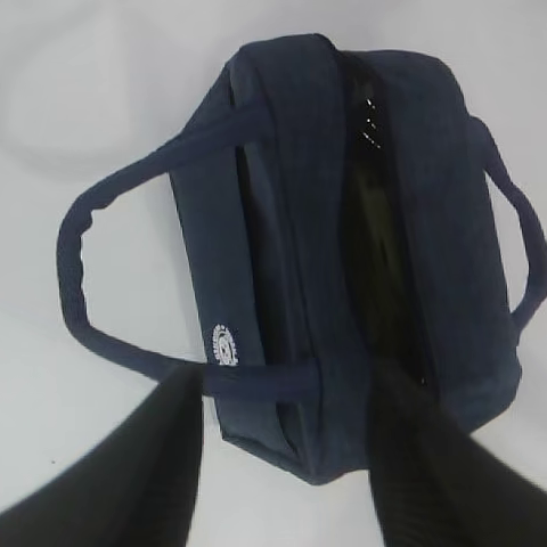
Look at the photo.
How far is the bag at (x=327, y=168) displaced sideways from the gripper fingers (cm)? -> Right by 2.0 centimetres
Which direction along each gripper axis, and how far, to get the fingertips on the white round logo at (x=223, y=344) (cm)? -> Left by 3.7 centimetres, down by 10.1 centimetres, forward by 20.6 centimetres
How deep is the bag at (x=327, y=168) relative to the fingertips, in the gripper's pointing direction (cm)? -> Roughly 15.5 centimetres
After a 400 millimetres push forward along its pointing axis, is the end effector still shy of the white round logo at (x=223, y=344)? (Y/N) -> N
